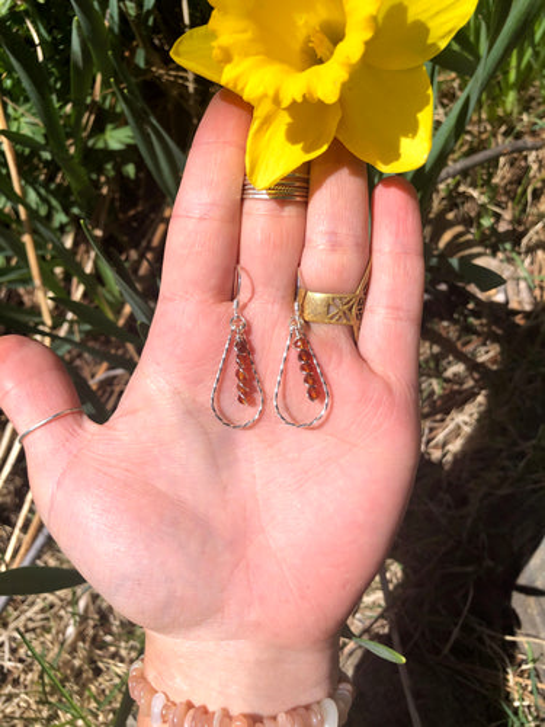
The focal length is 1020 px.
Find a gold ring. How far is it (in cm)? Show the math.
Position in the image: (336, 306)
Endpoints: (300, 310), (365, 300)
Size in the image = √((365 - 300)² + (310 - 300)²) = 66 px
Actual size ≈ 2.0 cm
Distance = focal length · actual size / size in the image = 1020 · 2.0 / 66 = 30.9 cm
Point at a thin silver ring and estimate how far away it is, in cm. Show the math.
Position in the image: (48, 420)
Endpoints: (18, 436), (82, 407)
Size in the image = √((82 - 18)² + (436 - 407)²) = 70 px
Actual size ≈ 2.0 cm
Distance = focal length · actual size / size in the image = 1020 · 2.0 / 70 = 29.1 cm
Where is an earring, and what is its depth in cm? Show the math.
Position in the image: (241, 368)
Endpoints: (237, 266), (240, 428)
Size in the image = √((240 - 237)² + (428 - 266)²) = 162 px
Actual size ≈ 4.8 cm
Distance = focal length · actual size / size in the image = 1020 · 4.8 / 162 = 30.2 cm
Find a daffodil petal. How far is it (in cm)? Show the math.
Position in the image: (388, 118)
Endpoints: (378, 69), (398, 172)
Size in the image = √((398 - 378)² + (172 - 69)²) = 105 px
Actual size ≈ 3.0 cm
Distance = focal length · actual size / size in the image = 1020 · 3.0 / 105 = 29.1 cm
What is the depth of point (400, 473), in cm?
29.9
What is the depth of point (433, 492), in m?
0.41
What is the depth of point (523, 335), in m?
0.42
